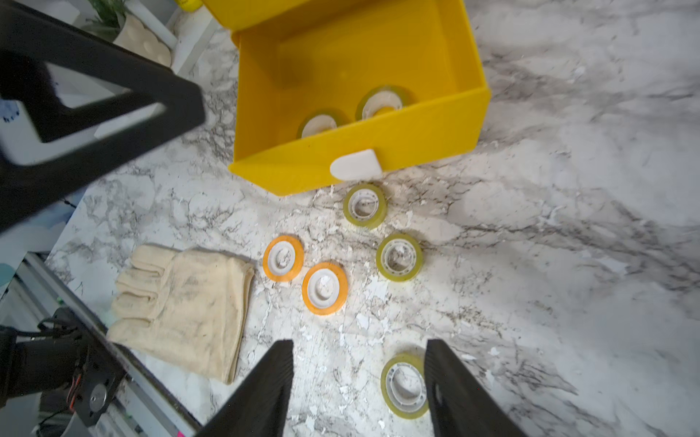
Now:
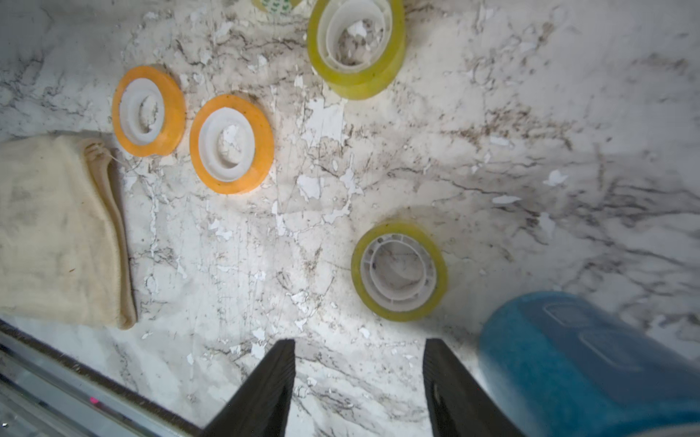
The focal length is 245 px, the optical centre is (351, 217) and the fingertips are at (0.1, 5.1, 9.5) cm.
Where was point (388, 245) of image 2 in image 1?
[402, 368]
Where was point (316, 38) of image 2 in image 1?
[381, 253]
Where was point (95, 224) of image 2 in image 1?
[233, 311]
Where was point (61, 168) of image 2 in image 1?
[225, 273]
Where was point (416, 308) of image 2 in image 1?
[414, 412]
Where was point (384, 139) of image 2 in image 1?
[406, 306]
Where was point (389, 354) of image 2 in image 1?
out of view
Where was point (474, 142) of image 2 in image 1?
[453, 320]
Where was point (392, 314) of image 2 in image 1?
[400, 412]
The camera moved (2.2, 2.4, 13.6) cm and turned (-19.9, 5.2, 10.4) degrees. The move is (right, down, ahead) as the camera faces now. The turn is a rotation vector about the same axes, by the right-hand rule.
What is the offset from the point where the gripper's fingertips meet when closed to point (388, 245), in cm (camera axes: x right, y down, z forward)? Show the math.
Match in image 1: (402, 368)
Lens distortion: small, but non-square pixels can throw off triangulation
Depth by eye ≈ 13.4 cm
Right of the camera = (x − centre x) × depth / focal length = (388 − 351) × 13.4 / 245 = 2.0 cm
Down from the camera = (y − centre y) × depth / focal length = (245 − 217) × 13.4 / 245 = 1.5 cm
From the fingertips = (right, down, depth) − fingertips = (2.0, 1.5, 13.4) − (0.1, 5.1, 9.5) = (1.9, -3.6, 3.9) cm
Is that point where the fingertips would close? no
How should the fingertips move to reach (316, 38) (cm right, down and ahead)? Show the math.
Match in image 1: (381, 253)
Lens distortion: small, but non-square pixels can throw off triangulation
Depth by eye ≈ 11.6 cm
Right of the camera ≈ -1.7 cm
Down from the camera ≈ -7.9 cm
From the fingertips = (right, down, depth) − fingertips = (-1.7, -7.9, 11.6) − (0.1, 5.1, 9.5) = (-1.8, -13.0, 2.1) cm
Is that point where the fingertips would close? no
